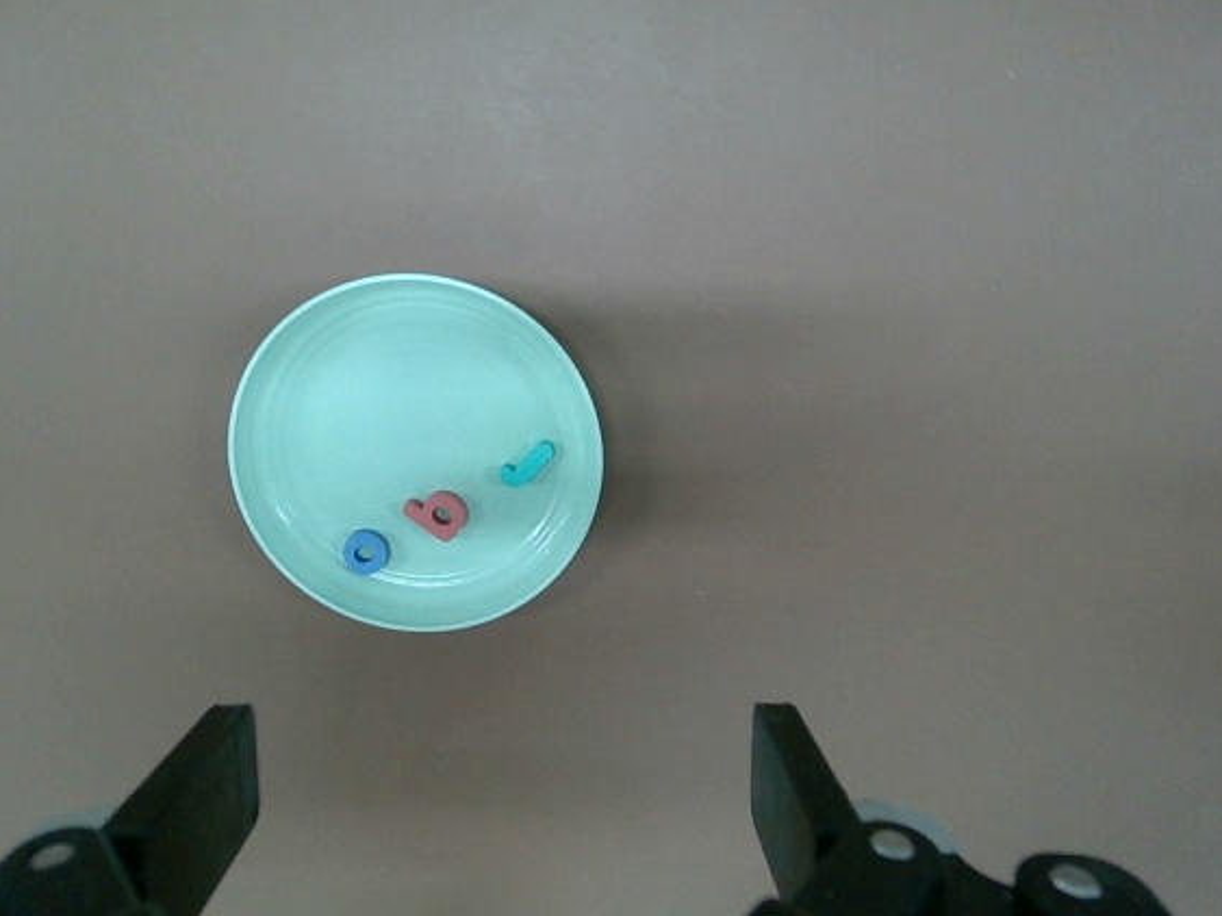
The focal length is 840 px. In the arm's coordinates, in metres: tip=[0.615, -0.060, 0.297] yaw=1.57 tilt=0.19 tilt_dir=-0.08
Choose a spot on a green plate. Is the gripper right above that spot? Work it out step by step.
Green plate: pixel (396, 389)
Spot straight below the gripper: (547, 372)
Gap right in the picture ≈ -0.083 m
Gap up in the picture ≈ -0.010 m
Picture right, in the arm's axes = (cos(yaw), sin(yaw)) = (cos(1.57), sin(1.57)) = (0.001, 1.000)
Picture up, in the arm's axes = (-sin(yaw), cos(yaw)) = (-1.000, 0.001)
Move = gap right × picture right + gap up × picture up = -0.083 × (0.001, 1.000) + (-0.010) × (-1.000, 0.001) = (0.010, -0.083) m
New position = tip + move = (0.615, -0.060) + (0.010, -0.083) = (0.625, -0.143) m
Length of the move = √(0.010² + (-0.083)²) = 0.084 m
Lined up (within 0.02 m)? 0.084 ≥ 0.02, so no
